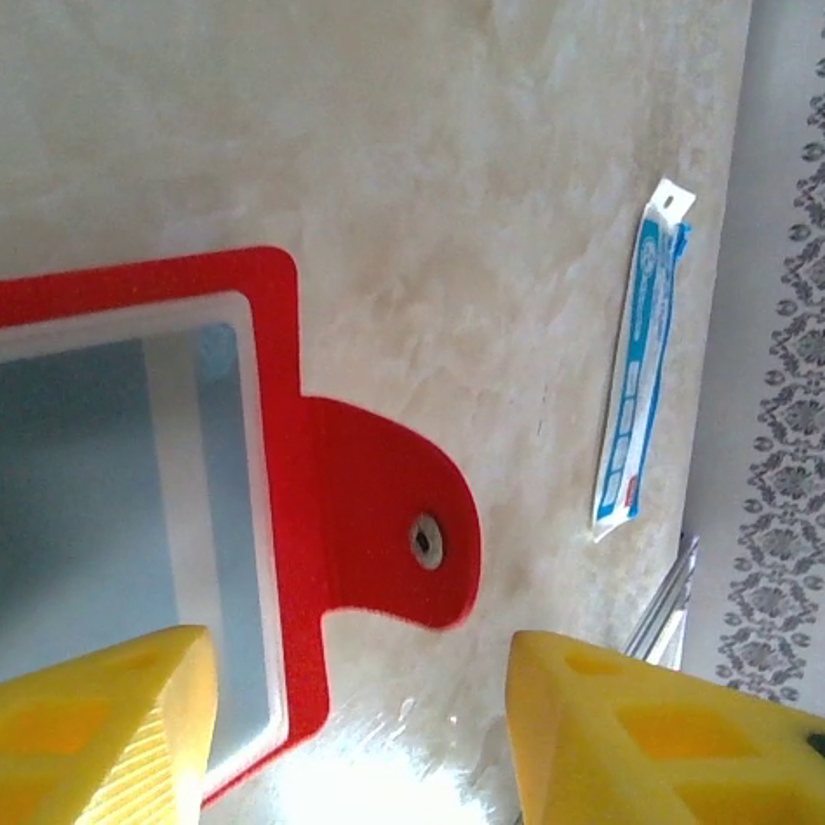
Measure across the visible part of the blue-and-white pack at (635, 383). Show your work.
True size ≈ 19.3 cm
Edges: (609, 532), (672, 182)
Apparent size = √((672 − 609)² + (532 − 182)²) = 356 px
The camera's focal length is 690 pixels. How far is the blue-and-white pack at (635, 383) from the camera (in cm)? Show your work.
Distance from the camera = focal length × true size ÷ apparent size = 690 × 19.3 ÷ 356 = 37.4 cm
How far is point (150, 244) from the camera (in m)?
0.12
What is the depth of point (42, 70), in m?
0.10
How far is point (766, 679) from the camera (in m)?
0.64
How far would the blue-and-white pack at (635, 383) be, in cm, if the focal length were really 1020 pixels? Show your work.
Distance from the camera = focal length × true size ÷ apparent size = 1020 × 19.3 ÷ 356 = 55.3 cm
